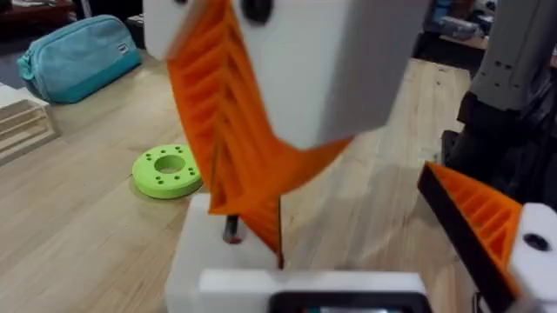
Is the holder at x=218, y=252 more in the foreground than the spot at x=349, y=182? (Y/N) Y
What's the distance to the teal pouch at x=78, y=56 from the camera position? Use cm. 53.1
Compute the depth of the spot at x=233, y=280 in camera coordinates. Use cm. 8.7
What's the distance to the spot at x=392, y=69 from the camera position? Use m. 0.079
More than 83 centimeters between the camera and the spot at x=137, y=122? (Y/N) N
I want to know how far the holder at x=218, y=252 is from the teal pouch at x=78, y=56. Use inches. 21.1
